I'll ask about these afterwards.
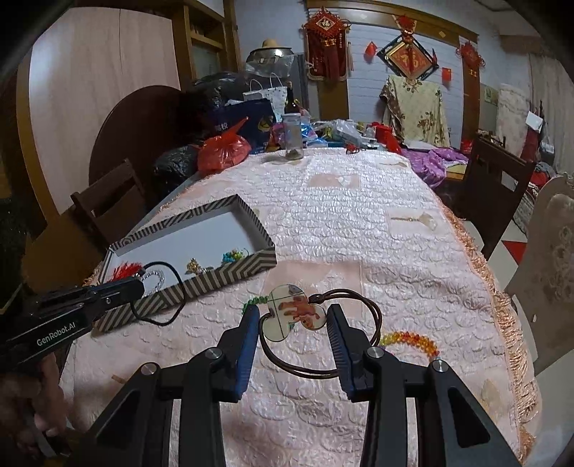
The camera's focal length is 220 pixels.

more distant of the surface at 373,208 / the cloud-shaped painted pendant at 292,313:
The surface at 373,208.
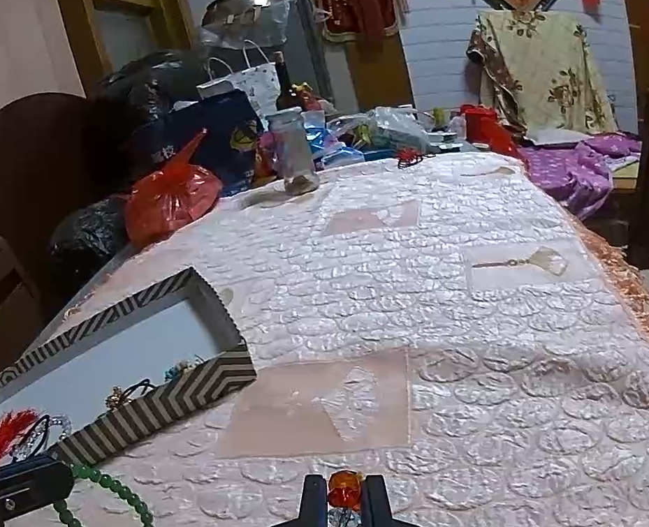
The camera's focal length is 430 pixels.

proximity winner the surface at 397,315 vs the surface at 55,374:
The surface at 397,315.
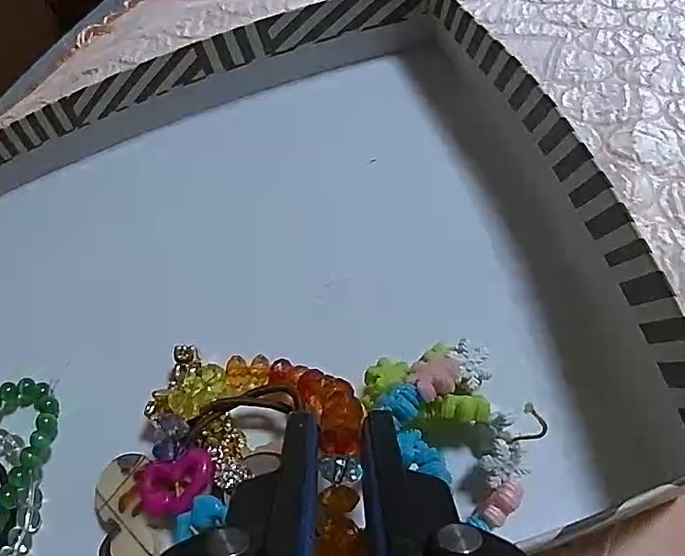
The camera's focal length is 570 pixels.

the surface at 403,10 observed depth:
24.9 cm.
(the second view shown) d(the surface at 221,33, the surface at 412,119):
141.9 cm.
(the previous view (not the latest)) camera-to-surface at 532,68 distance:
249.7 cm.
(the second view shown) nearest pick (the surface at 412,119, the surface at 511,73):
The surface at 412,119.
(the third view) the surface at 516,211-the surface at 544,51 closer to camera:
The surface at 516,211.
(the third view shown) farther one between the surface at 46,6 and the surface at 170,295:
The surface at 46,6.
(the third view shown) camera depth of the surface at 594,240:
14.3 cm.
